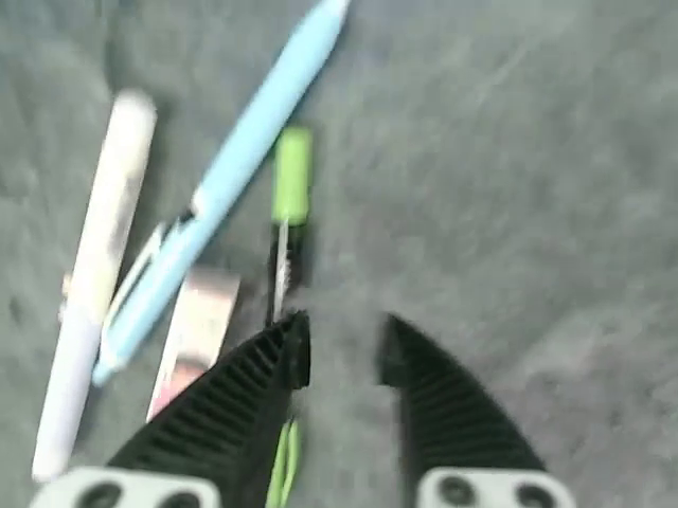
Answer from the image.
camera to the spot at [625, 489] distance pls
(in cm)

18.8

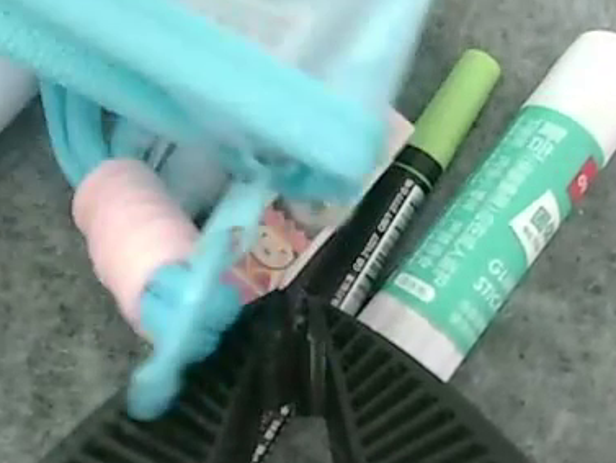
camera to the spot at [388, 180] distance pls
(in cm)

14.0

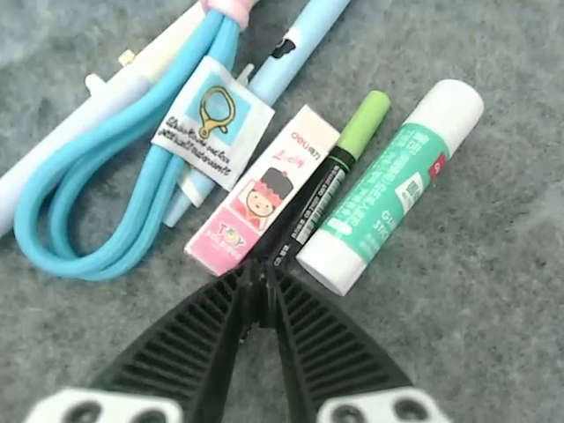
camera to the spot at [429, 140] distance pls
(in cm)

12.9

